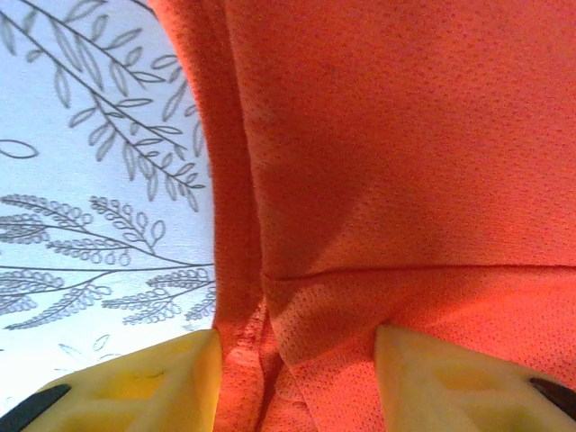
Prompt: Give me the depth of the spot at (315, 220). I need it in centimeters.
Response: Its depth is about 8.2 cm.

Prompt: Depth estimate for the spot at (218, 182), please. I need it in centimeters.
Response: 7.7 cm from the camera.

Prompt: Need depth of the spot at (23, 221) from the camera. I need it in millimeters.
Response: The camera is 78 mm from the spot at (23, 221).

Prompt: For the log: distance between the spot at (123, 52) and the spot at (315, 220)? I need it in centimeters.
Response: I'd say 5.2 cm.

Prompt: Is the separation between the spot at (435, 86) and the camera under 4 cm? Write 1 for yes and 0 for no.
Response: 0

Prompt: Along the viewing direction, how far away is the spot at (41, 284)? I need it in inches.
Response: About 3.3 in from the camera.

